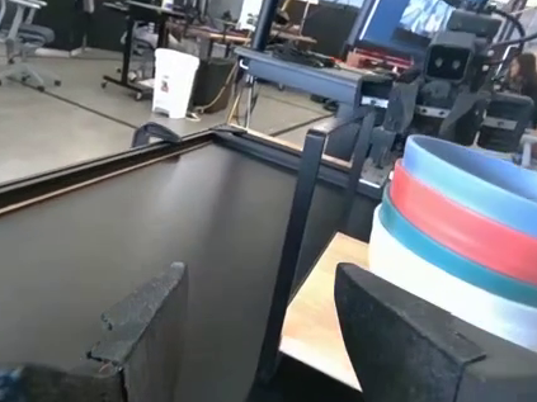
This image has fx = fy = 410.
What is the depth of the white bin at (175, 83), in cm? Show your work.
Real size ≈ 42.2 cm
Edges: (154, 79), (192, 89)
Size in the image = sqrt((192 - 154)^2 + (89 - 79)^2) = 39 px
Distance = focal length * real size / size in the image = 410 * 42.2 / 39 = 443.6 cm
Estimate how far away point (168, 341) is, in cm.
8.2
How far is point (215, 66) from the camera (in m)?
4.743
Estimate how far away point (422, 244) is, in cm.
25.2
